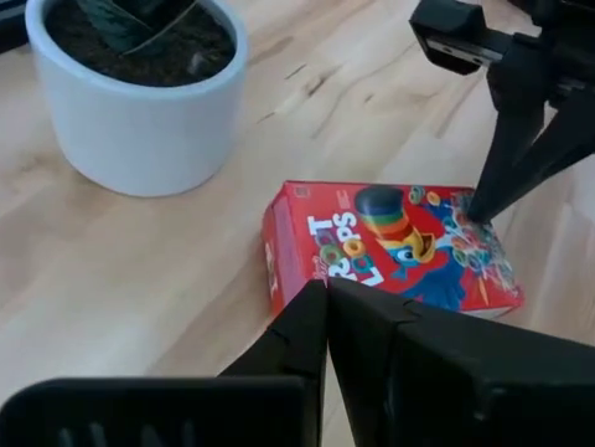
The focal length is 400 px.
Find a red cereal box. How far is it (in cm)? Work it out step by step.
Location: (389, 236)
Opposite edges: (265, 247), (502, 251)
Span in pixels = √((502 - 265)² + (251 - 247)²) = 237 px
Real span ≈ 12.5 cm
Depth = focal length · real span / span in pixels = 400 · 12.5 / 237 = 21.1 cm
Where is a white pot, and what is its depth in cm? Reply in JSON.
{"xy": [144, 135], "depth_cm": 18.2}
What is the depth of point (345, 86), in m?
0.32
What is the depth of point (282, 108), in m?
0.29
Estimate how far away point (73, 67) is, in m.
0.16
